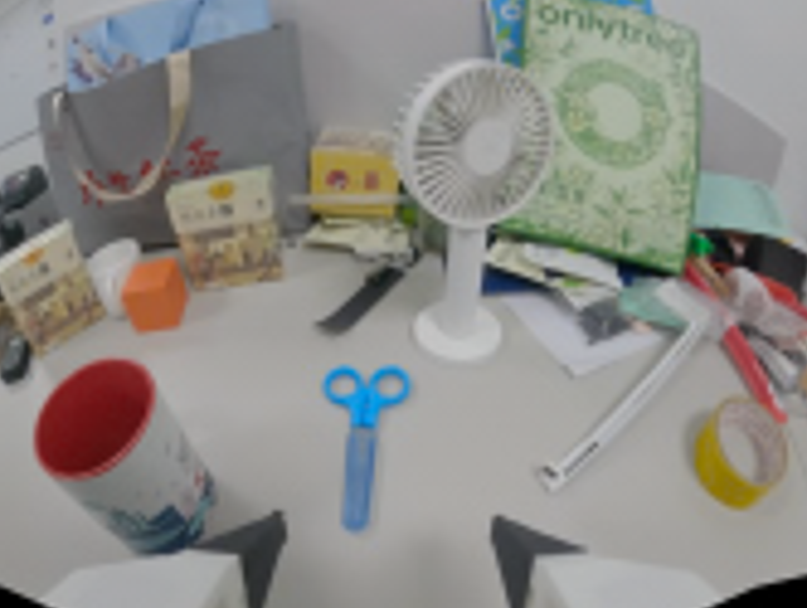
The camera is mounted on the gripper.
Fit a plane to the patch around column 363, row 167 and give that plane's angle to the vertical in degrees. around 4 degrees
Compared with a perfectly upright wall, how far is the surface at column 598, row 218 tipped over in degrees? around 24 degrees
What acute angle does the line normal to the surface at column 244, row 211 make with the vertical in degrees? around 90 degrees
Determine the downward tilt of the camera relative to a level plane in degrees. around 37 degrees
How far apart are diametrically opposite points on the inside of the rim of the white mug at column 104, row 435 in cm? around 8 centimetres
